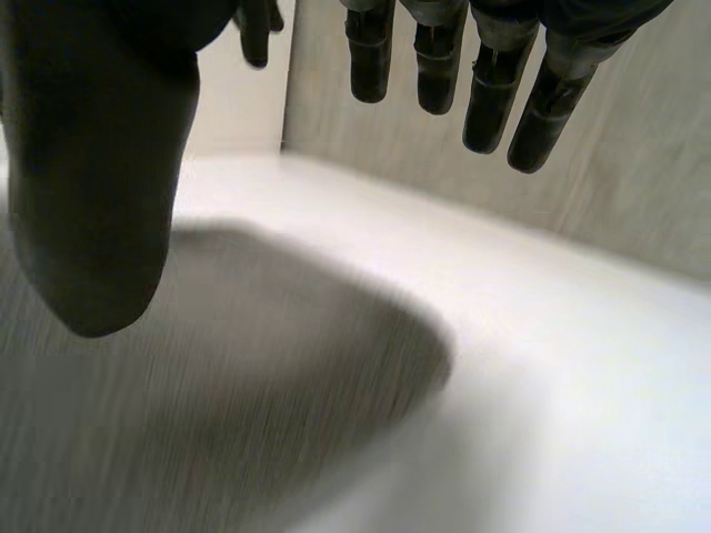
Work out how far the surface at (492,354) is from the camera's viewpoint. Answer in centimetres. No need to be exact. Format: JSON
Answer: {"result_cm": 34}
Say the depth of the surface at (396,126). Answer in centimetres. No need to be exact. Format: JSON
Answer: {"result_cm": 75}
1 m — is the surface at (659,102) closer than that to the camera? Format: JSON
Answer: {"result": true}
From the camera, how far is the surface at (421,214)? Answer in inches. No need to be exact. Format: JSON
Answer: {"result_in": 25}
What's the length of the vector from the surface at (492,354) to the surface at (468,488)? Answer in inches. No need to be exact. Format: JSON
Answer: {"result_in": 5}
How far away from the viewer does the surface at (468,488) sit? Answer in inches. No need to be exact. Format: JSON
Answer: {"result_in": 9}
